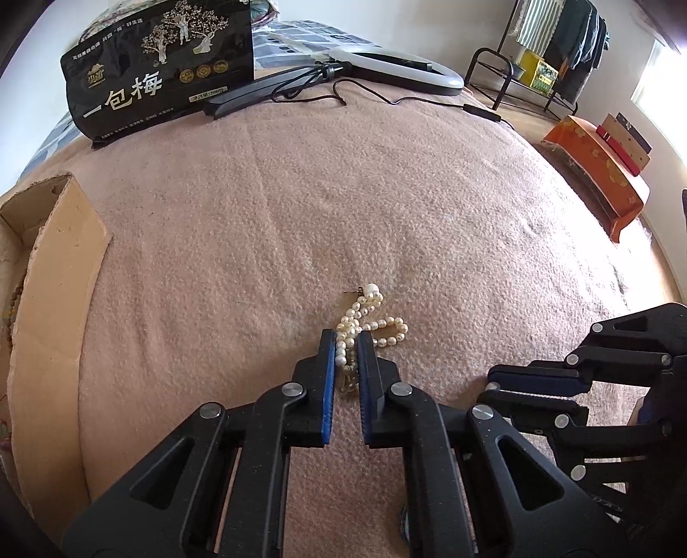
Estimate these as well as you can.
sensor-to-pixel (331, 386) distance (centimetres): 8.2
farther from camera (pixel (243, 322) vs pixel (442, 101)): pixel (442, 101)
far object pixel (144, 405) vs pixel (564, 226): pixel (564, 226)
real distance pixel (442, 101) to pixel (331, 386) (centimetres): 40.5
